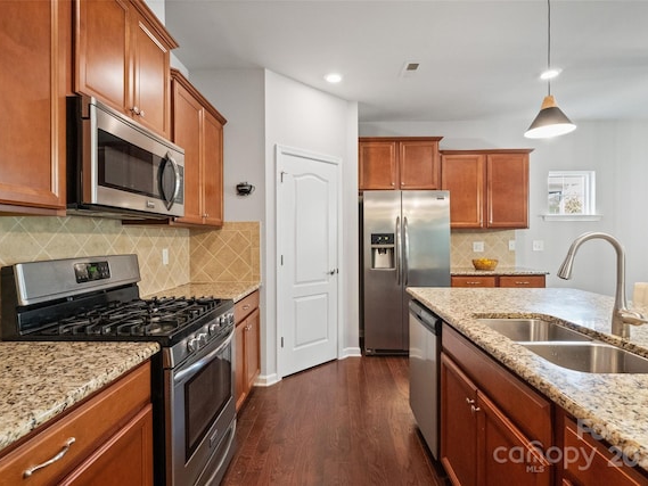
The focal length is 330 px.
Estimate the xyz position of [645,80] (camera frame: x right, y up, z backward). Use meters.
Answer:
(3.11, 1.57, -3.17)

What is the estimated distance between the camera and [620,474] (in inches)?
24.0

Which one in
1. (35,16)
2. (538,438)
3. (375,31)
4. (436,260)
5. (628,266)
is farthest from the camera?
(628,266)

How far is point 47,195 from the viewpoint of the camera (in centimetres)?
110

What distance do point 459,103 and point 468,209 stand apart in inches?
47.8

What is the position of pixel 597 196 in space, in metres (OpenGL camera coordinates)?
(3.55, 0.60, -4.26)

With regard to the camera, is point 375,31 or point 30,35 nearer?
point 30,35

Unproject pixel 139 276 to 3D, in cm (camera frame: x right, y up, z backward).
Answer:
(-111, -20, -203)

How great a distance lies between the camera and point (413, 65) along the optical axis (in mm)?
2876

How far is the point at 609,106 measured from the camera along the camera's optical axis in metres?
3.78

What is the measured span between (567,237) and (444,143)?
6.52 feet

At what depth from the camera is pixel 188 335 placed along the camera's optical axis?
4.39 ft

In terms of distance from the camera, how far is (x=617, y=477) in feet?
2.02

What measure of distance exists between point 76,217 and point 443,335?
193cm

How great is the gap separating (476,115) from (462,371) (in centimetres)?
369

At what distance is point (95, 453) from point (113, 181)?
94 centimetres

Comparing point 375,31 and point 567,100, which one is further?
point 567,100

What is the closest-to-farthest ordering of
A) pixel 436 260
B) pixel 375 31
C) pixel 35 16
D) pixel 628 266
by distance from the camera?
pixel 35 16
pixel 375 31
pixel 436 260
pixel 628 266

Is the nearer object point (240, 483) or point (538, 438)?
point (538, 438)

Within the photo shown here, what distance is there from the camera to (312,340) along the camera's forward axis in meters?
3.19

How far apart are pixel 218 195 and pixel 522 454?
2539 millimetres

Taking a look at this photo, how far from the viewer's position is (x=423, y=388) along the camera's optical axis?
194 cm

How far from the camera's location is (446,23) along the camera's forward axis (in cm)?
231
